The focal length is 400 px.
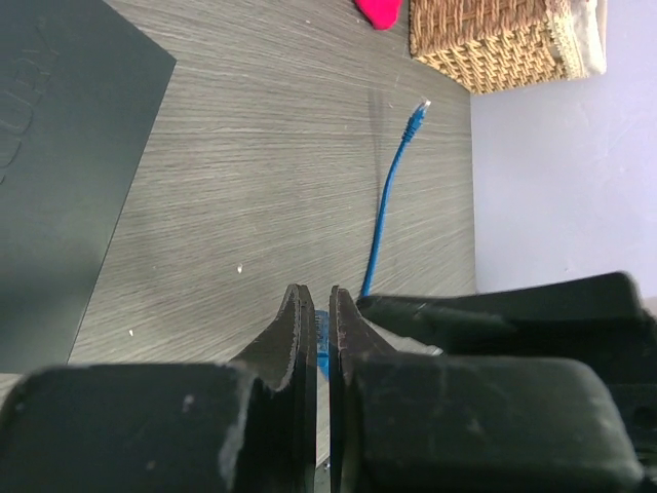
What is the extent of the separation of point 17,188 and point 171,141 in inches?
3.58

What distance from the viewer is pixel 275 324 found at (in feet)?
0.34

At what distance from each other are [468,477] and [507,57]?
1.837ft

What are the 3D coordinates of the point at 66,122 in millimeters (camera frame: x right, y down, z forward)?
(-108, -52, 164)

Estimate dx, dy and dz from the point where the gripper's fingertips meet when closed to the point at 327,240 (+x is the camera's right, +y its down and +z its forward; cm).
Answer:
(0.2, -2.5, 20.0)

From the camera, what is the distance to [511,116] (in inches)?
25.56

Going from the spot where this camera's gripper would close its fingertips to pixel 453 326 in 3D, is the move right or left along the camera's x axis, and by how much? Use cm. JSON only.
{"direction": "right", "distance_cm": 6.2}

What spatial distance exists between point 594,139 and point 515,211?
0.15 metres

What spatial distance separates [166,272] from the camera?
22.8cm

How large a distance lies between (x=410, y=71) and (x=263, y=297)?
0.34 m

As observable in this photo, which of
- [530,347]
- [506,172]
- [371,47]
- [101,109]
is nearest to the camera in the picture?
[101,109]

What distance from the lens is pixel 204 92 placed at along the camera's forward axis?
0.805 feet

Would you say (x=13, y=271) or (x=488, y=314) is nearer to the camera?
(x=13, y=271)

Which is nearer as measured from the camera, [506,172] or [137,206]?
[137,206]

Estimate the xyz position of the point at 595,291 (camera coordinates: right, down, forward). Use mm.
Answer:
(119, 19, 178)

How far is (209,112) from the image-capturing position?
0.817ft

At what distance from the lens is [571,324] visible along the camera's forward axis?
0.17 meters

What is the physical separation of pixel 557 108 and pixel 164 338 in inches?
25.43

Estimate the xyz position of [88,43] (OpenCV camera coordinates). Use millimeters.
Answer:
(-102, -87, 170)

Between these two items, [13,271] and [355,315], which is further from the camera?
[13,271]

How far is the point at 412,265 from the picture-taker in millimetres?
487

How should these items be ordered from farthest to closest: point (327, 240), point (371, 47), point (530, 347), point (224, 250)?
point (371, 47), point (327, 240), point (224, 250), point (530, 347)

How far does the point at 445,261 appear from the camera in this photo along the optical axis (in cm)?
57.6

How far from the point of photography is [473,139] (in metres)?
0.69

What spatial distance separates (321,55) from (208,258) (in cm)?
20.1

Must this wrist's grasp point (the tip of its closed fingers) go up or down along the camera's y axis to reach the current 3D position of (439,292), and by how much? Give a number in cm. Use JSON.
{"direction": "down", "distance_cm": 4.2}

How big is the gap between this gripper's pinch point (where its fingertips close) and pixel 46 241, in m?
0.11
